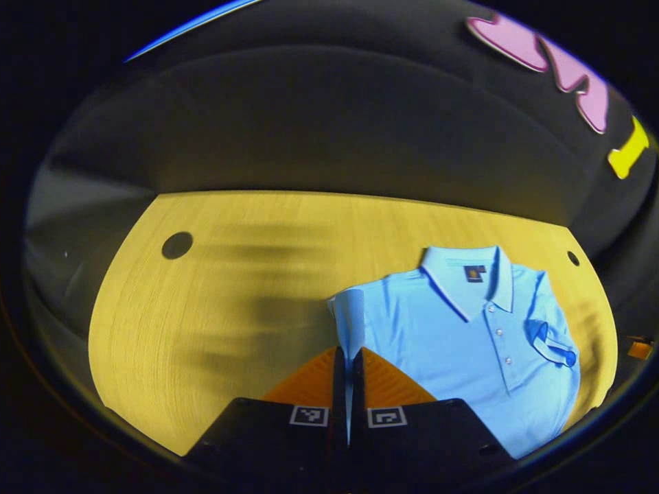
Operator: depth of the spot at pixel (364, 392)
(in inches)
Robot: 3.1 inches.
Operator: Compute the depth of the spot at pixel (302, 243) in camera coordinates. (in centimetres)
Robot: 29.7 centimetres.
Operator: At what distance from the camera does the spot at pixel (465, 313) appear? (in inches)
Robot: 8.6 inches.
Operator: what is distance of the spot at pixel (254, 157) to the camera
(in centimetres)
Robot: 28.0 centimetres.
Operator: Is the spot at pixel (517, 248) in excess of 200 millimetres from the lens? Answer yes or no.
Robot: Yes.
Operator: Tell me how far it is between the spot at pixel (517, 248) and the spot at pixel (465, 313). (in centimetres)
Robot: 24.1 centimetres.
